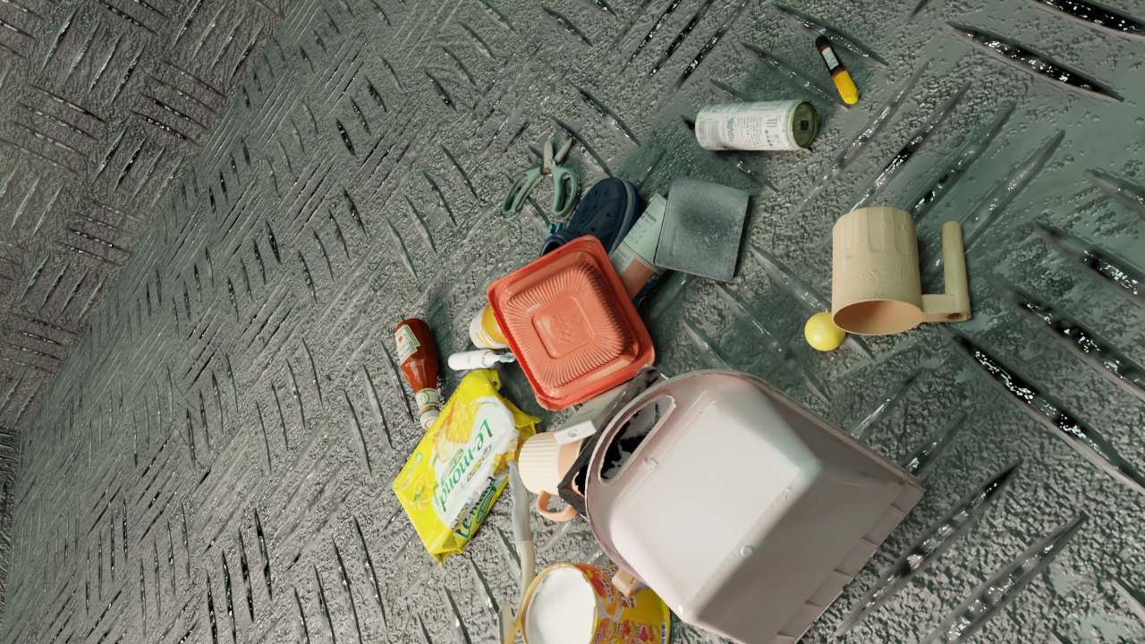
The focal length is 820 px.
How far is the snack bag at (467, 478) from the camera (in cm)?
114.8
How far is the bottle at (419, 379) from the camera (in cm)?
130.5
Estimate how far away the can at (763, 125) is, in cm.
100.1
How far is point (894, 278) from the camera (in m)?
0.761
